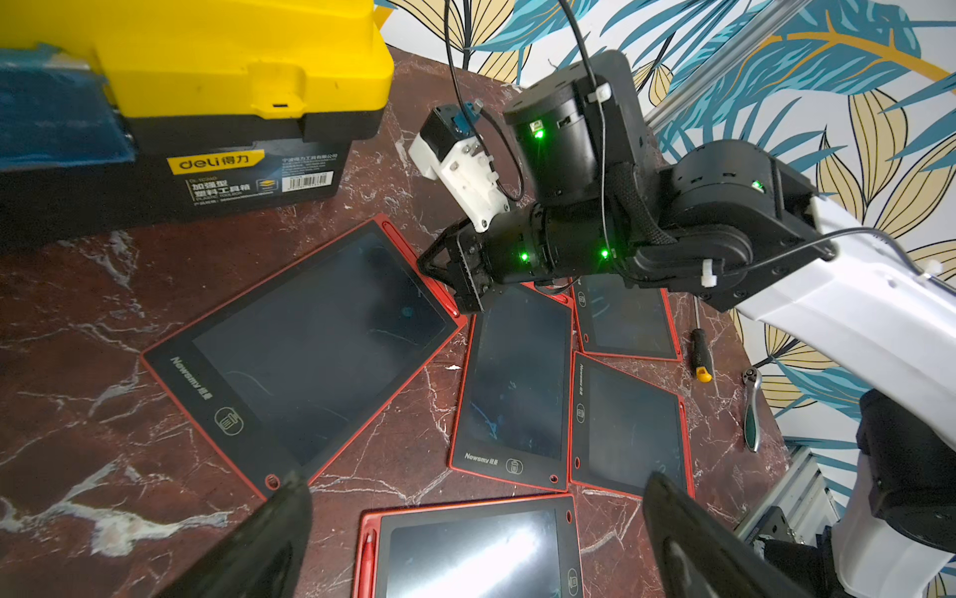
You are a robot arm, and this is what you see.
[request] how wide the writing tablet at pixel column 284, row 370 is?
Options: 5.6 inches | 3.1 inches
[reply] 5.6 inches
